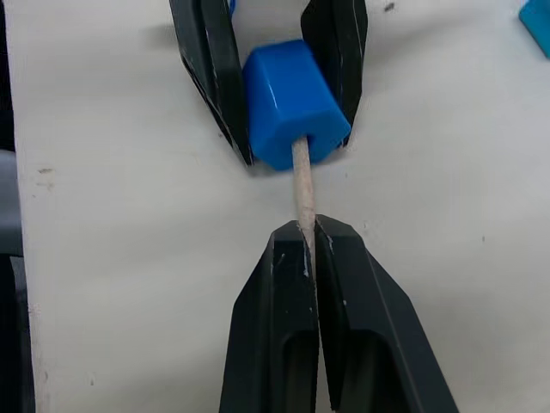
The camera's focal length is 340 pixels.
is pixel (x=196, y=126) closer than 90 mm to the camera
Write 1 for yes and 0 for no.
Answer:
0
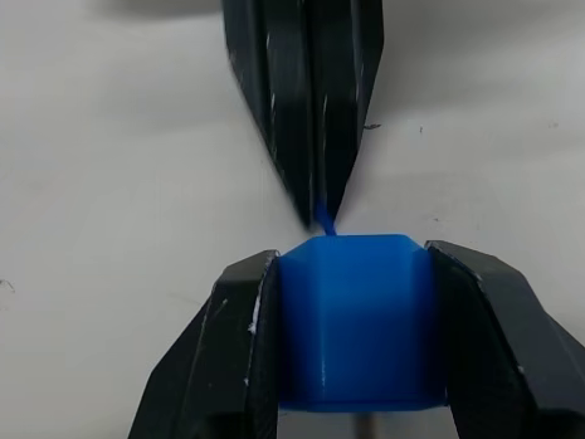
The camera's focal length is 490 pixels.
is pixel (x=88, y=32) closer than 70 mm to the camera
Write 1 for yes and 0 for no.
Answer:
0
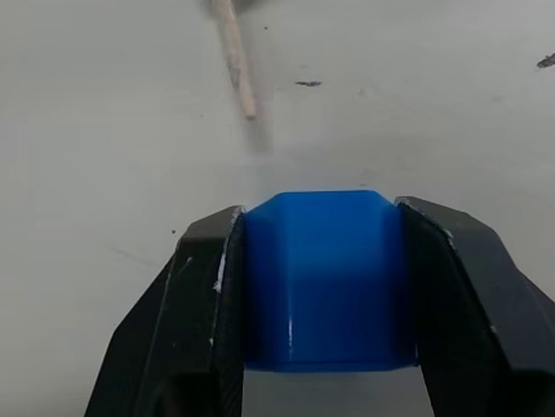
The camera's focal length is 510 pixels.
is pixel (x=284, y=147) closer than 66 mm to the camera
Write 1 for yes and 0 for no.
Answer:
0
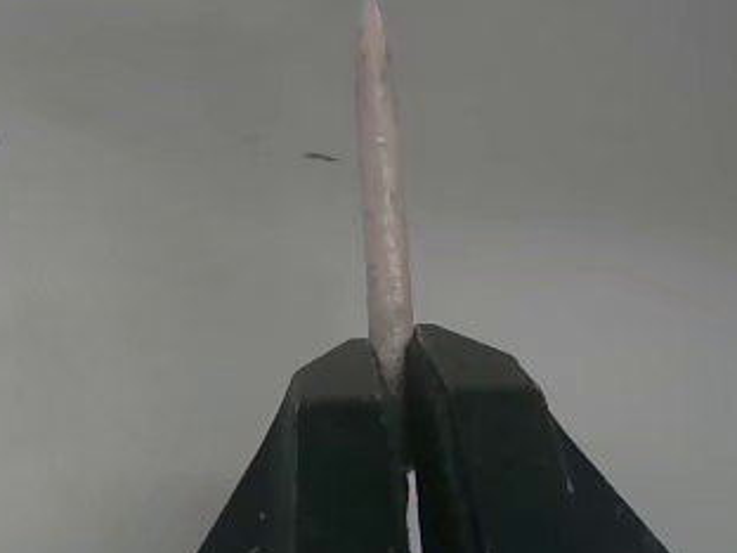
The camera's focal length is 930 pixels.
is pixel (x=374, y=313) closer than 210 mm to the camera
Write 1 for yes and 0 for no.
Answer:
1
